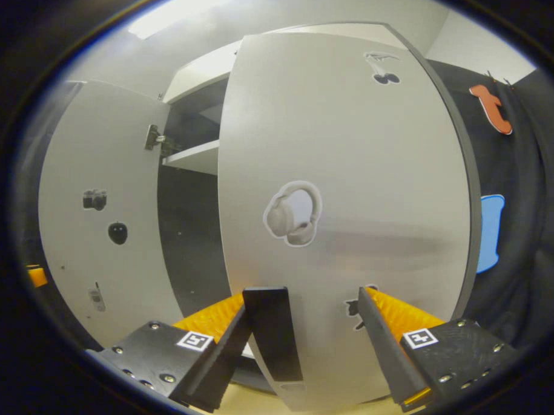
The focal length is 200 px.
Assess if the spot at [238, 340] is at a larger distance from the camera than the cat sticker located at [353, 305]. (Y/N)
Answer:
N.
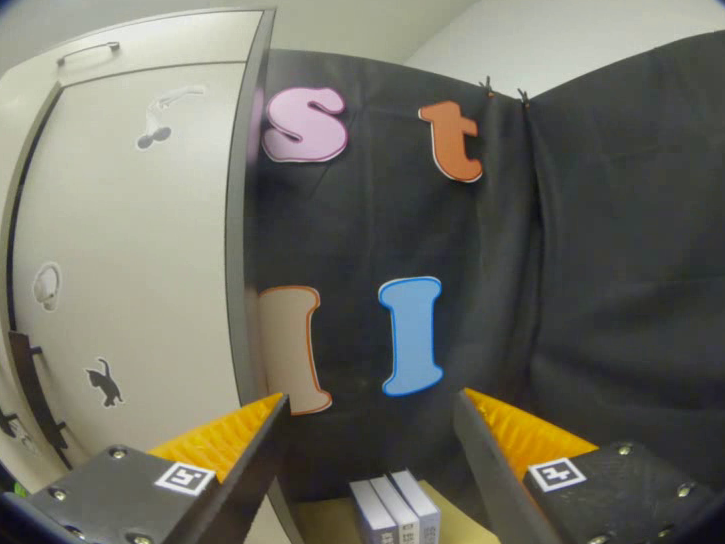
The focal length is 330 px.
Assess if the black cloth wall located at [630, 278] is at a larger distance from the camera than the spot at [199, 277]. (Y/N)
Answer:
Y.
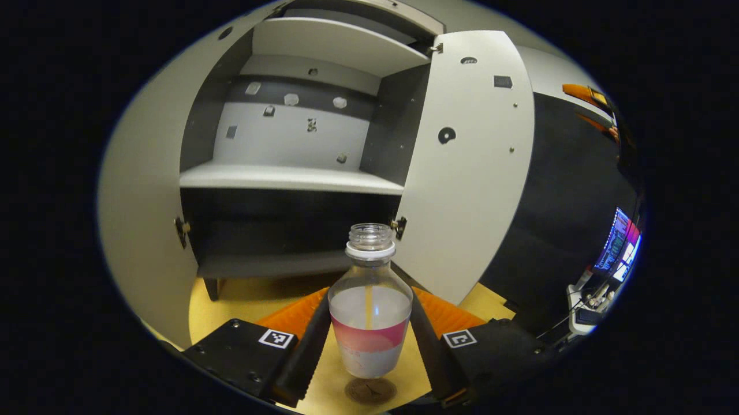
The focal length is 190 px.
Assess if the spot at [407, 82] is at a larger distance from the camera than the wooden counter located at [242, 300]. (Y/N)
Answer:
Y.
